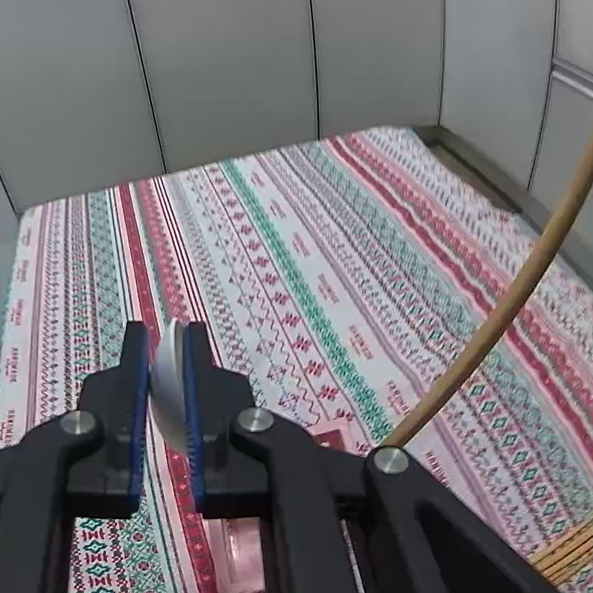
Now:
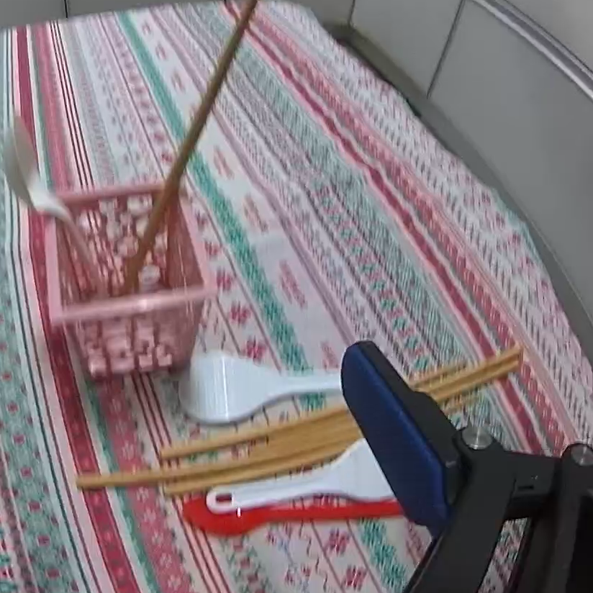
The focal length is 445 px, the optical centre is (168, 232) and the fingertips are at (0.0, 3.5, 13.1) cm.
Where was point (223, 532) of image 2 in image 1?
out of view
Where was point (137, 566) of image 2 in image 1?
out of view
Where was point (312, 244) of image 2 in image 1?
[456, 424]
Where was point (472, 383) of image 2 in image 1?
out of view
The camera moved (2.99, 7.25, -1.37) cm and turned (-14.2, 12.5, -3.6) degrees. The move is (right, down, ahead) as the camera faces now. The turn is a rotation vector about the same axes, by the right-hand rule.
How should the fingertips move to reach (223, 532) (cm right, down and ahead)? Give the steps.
Same point in image 1: out of view, so can't triangulate
Estimated depth ≈ 20.5 cm
Right of the camera ≈ 3.1 cm
Down from the camera ≈ 16.7 cm
Offset = (right, down, depth) - fingertips = (3.1, 16.7, 20.5) - (0.0, 3.5, 13.1) = (3.1, 13.2, 7.4) cm
Would closing now pinch that exact spot? no
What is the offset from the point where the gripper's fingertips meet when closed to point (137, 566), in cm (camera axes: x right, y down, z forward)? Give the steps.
Same point in image 1: out of view, so can't triangulate
Estimated depth ≈ 19.1 cm
Right of the camera ≈ -1.7 cm
Down from the camera ≈ 18.2 cm
Offset = (right, down, depth) - fingertips = (-1.7, 18.2, 19.1) - (0.0, 3.5, 13.1) = (-1.7, 14.7, 6.0) cm
Would closing now pinch that exact spot? no
